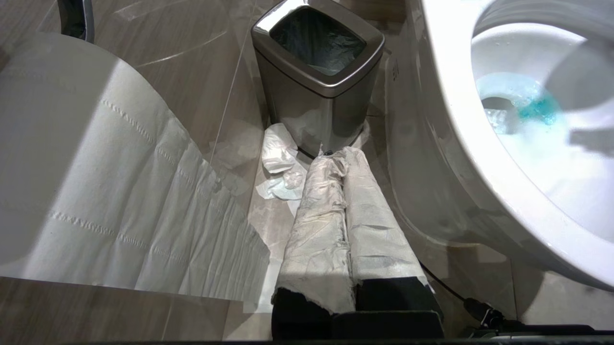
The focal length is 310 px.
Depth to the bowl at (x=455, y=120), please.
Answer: 36.2 centimeters
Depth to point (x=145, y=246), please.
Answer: 18.4 centimeters
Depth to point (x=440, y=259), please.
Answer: 72.2 centimeters
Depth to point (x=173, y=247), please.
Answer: 22.0 centimeters
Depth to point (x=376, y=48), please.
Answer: 55.9 centimeters
